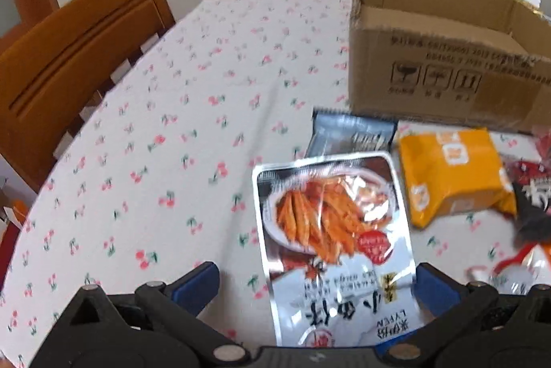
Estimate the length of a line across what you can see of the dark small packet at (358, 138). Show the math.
Actual size: about 5.1 cm
Edges: (312, 132), (390, 143)
Size in the image = sqrt((390 - 312)^2 + (143 - 132)^2) = 79 px
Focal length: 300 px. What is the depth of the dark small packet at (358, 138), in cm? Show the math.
Depth = focal length * actual size / size in the image = 300 * 5.1 / 79 = 19.4 cm
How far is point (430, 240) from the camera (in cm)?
16.6
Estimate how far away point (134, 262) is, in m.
0.16
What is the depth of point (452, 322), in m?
0.07
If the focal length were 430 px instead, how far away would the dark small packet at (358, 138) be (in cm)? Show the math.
Depth = focal length * actual size / size in the image = 430 * 5.1 / 79 = 27.8 cm
